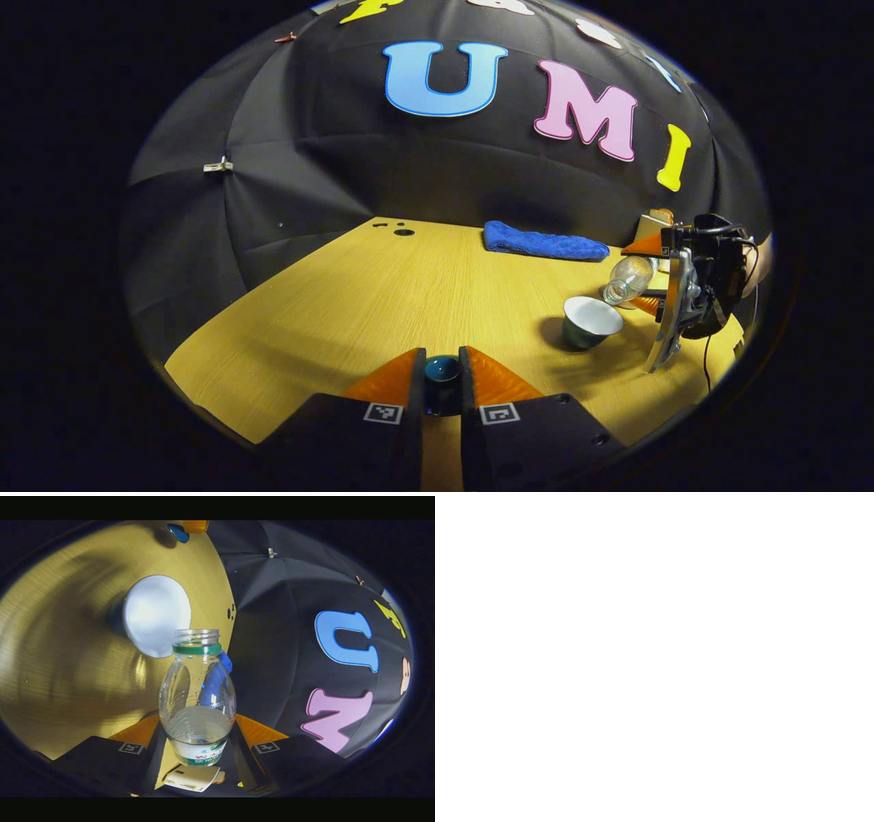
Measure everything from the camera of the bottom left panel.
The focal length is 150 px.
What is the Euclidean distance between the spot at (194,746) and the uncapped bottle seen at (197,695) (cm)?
about 4.9 centimeters
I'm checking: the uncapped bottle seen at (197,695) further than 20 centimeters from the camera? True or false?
false
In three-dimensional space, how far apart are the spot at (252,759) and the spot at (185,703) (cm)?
about 6.1 centimeters
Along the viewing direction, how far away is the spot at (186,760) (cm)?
about 10.6 centimeters
